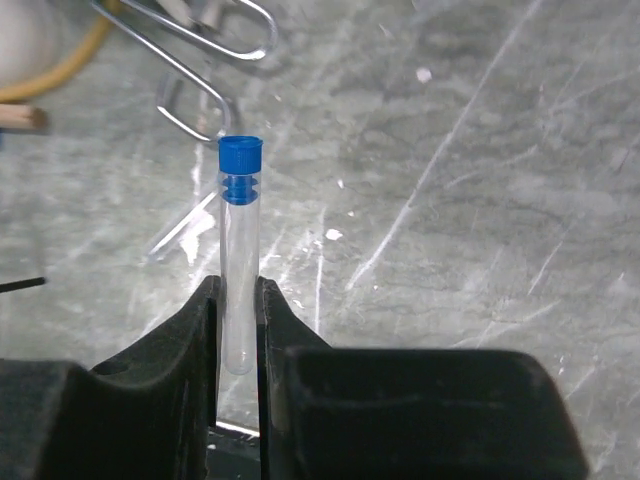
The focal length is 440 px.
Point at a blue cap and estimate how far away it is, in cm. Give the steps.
Location: (241, 149)
Opposite edges: (219, 155), (261, 155)
Span in pixels = 261 - 219 = 42 px
Actual span: about 1.2 cm
Distance from the camera = focal length * actual span / span in pixels = 440 * 1.2 / 42 = 12.6 cm
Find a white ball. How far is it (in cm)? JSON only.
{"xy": [9, 29], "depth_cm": 26.0}
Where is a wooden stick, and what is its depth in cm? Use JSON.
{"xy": [23, 117], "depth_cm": 26.6}
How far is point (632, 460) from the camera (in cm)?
22.8
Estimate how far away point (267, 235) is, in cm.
25.5
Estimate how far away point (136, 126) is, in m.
0.263
